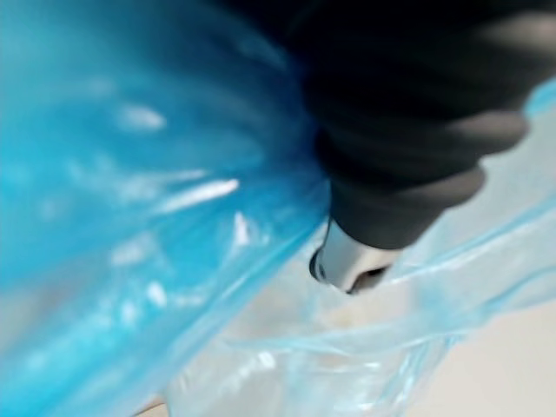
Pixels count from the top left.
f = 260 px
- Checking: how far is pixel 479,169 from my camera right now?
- Roughly 2.9 in.
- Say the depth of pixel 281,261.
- Roughly 5.9 in.
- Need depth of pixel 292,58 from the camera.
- Roughly 3.0 in.
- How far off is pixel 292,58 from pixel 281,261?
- Roughly 4.1 in.
